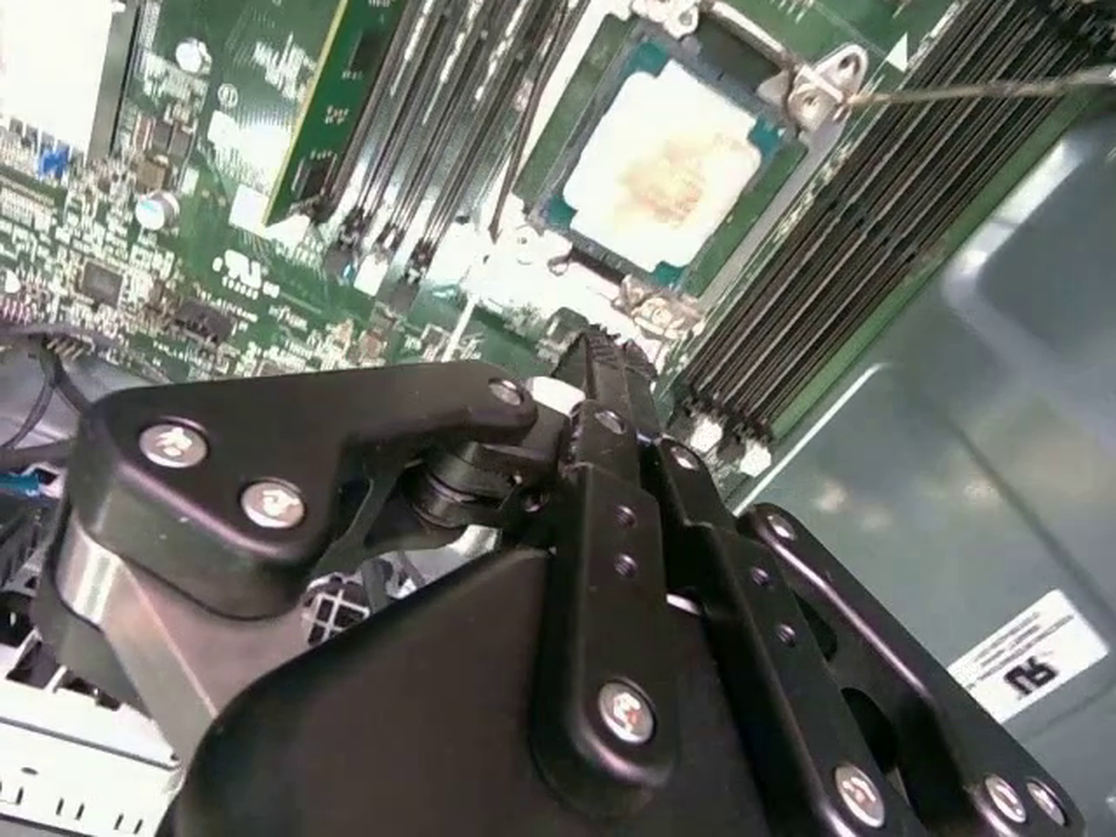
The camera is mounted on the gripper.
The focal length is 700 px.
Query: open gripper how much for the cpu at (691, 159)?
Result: Around 4.3 cm, I'd say.
